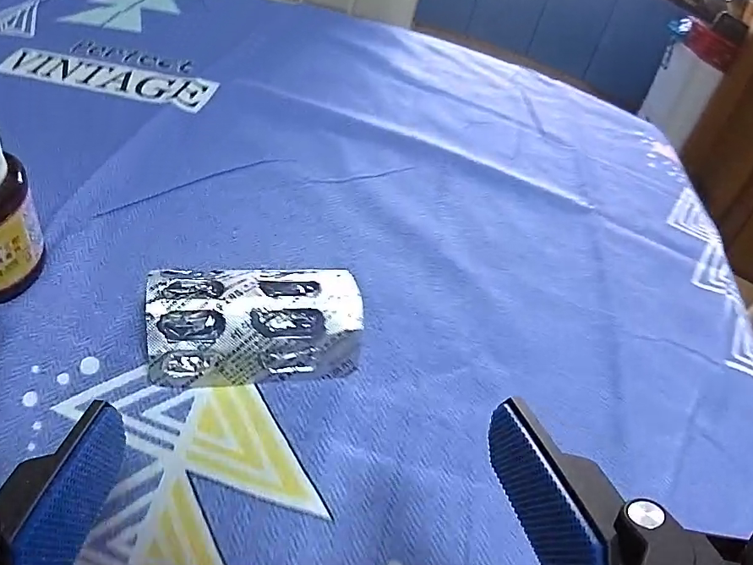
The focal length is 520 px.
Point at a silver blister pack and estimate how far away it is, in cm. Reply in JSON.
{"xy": [215, 325], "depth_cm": 17.1}
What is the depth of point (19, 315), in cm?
18.1
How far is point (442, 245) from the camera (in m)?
0.24
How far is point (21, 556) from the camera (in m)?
0.06
